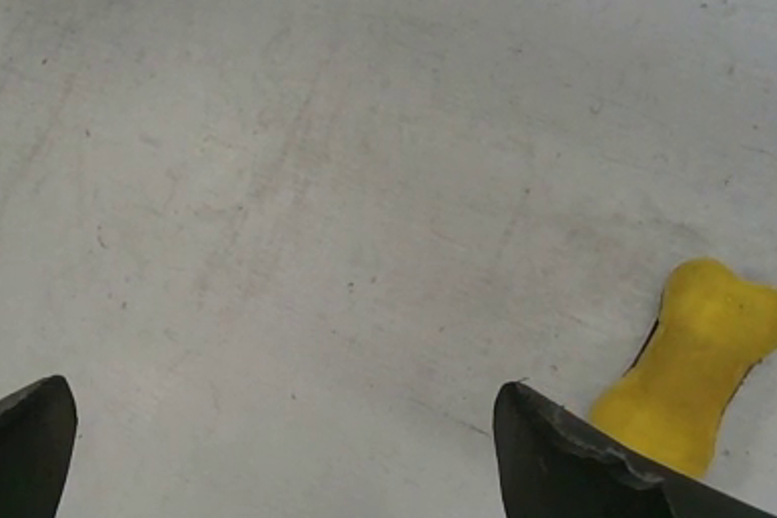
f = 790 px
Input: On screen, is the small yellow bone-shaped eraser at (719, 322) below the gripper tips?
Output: No.
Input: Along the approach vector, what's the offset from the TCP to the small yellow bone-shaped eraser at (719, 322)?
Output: The small yellow bone-shaped eraser at (719, 322) is 3.1 in ahead.
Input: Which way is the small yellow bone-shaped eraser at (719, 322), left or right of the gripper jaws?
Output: That's right.
